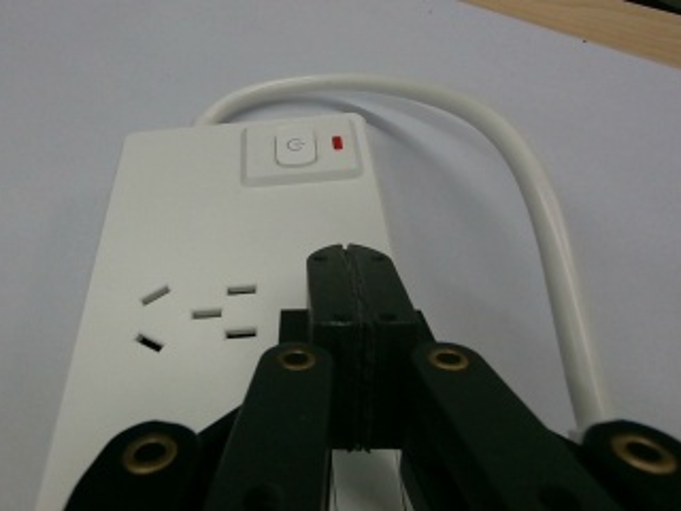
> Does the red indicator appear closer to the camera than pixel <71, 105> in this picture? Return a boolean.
true
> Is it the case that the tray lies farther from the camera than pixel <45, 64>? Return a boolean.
I don't see the tray anywhere in the frame.
